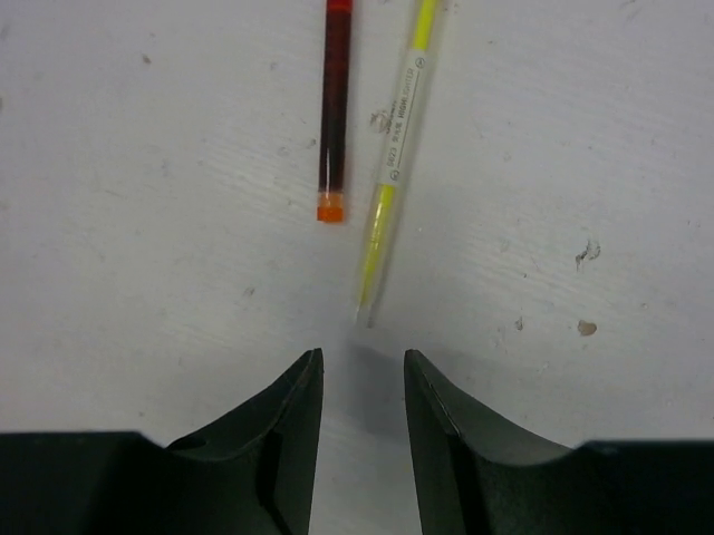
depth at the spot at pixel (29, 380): 7.4 inches
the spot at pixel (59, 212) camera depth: 7.1 inches
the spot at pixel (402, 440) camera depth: 6.7 inches
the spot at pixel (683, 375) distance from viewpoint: 6.1 inches
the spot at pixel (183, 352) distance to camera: 7.0 inches
